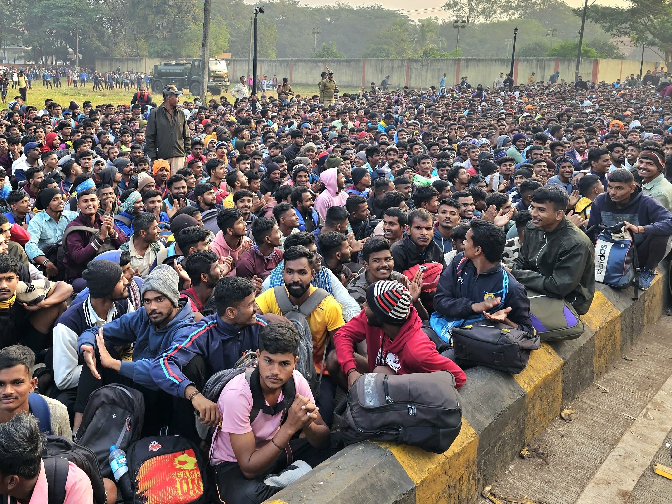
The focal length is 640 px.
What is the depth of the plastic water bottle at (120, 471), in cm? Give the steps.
Edges: (115, 445), (126, 502)
Physical size ≈ 32.0 cm
Size in the image = √((126 - 115)² + (502 - 445)²) = 58 px
Depth = focal length × physical size / size in the image = 640 × 32.0 / 58 = 353.1 cm
